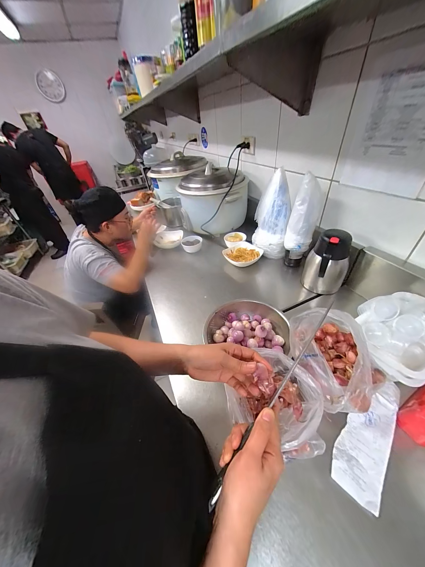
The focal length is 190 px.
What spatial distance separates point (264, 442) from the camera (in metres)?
0.25

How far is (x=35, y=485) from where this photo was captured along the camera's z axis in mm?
120

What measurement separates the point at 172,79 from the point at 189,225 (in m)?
0.63

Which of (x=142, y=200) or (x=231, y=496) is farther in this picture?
(x=142, y=200)

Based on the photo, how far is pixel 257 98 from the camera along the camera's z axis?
936mm

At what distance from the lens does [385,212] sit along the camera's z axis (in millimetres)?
574

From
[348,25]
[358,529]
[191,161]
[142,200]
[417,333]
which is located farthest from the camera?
[142,200]

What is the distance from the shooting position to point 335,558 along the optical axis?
0.958 ft

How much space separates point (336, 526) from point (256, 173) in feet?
4.10

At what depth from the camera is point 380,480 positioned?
34.5 centimetres

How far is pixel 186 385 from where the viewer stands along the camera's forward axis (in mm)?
499

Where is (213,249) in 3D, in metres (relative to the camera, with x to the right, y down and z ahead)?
(0.005, -0.190, 1.070)

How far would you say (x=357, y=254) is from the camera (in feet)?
2.13

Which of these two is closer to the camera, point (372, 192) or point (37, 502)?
point (37, 502)

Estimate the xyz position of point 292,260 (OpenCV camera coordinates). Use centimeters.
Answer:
(33.4, -9.7, 80.8)

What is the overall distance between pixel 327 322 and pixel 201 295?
42.3 cm

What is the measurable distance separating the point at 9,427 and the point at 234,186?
3.297 ft

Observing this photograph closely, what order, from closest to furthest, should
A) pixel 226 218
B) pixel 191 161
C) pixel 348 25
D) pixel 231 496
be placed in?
pixel 231 496
pixel 348 25
pixel 226 218
pixel 191 161

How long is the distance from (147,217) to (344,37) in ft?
3.35

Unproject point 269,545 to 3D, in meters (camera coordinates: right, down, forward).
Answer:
(0.089, 0.410, 0.305)

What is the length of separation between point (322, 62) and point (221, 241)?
2.296 ft

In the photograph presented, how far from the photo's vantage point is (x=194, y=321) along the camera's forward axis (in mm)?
651

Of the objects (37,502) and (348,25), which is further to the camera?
(348,25)
